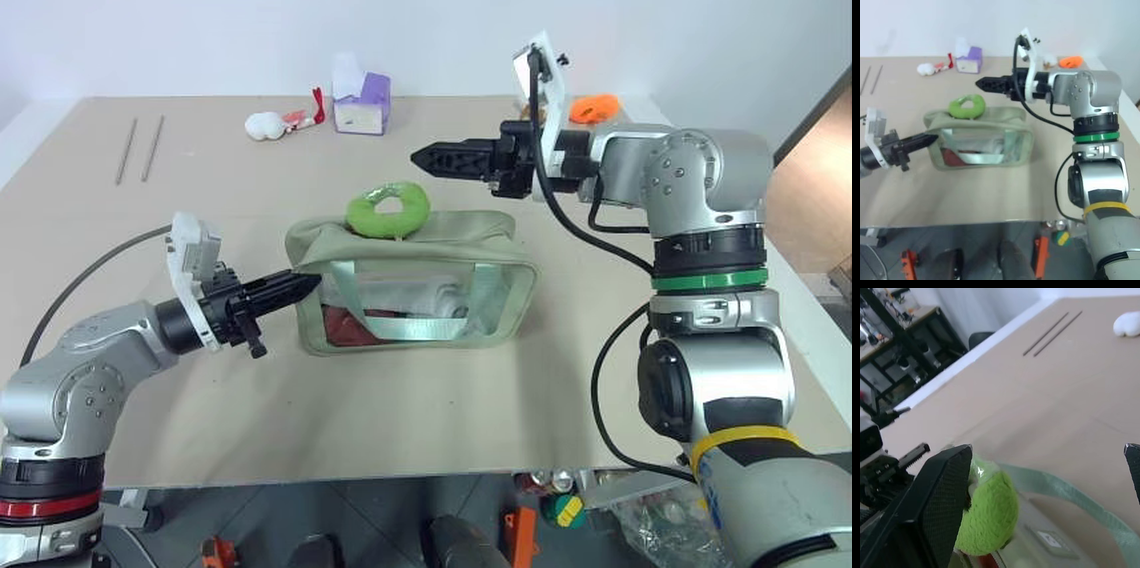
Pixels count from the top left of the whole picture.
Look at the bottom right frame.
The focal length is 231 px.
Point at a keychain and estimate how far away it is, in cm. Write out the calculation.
Pixel: (986, 512)
Opposite edges: (981, 555), (999, 467)
Size in pixels = √((999 - 981)² + (555 - 467)²) = 90 px
True size ≈ 4.3 cm
Depth = focal length × true size / size in pixels = 231 × 4.3 / 90 = 11.0 cm
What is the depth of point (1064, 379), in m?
0.45
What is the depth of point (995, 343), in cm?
77.1
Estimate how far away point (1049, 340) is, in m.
0.60
